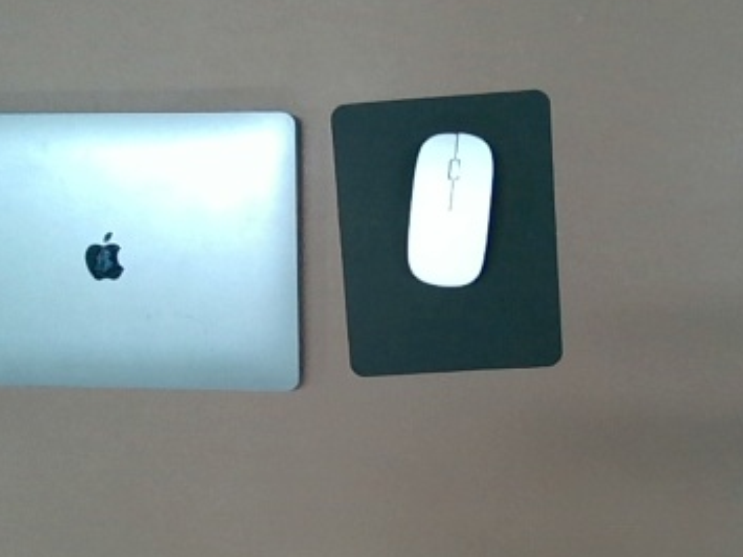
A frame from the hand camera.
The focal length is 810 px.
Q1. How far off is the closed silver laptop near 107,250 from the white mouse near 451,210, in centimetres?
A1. approximately 27 cm

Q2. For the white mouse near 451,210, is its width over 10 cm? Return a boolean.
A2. false

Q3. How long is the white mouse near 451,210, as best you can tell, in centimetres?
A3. approximately 11 cm

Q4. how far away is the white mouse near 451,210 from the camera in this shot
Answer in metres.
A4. approximately 0.60 m

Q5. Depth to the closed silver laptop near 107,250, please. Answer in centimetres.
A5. approximately 62 cm

